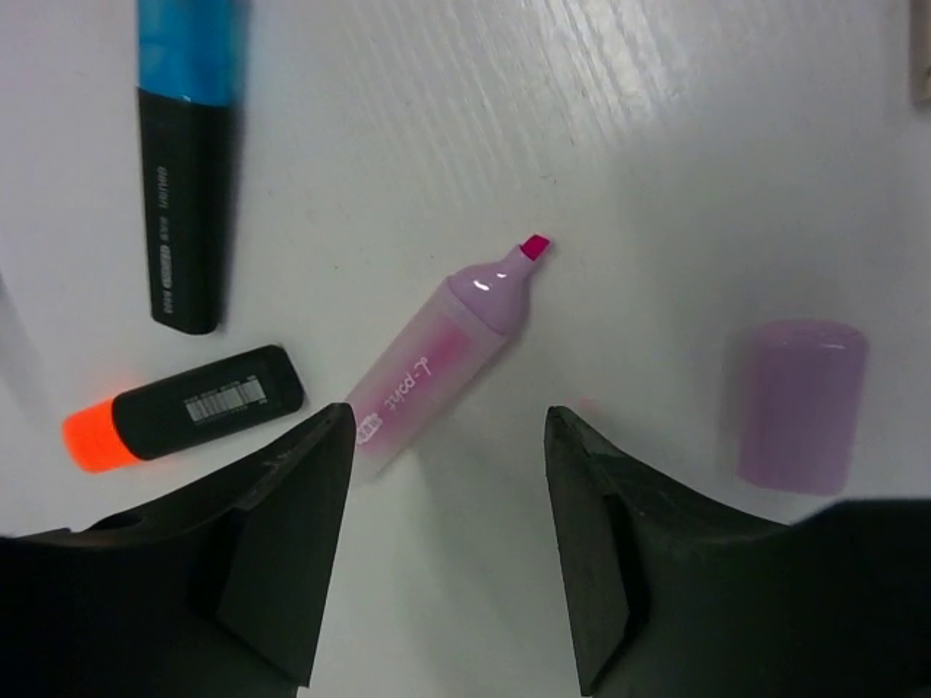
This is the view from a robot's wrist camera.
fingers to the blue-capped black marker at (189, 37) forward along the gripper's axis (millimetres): 77
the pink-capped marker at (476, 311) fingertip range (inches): 1.1
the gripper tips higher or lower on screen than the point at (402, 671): higher
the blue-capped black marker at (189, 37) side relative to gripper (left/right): left
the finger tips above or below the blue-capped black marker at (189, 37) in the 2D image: below
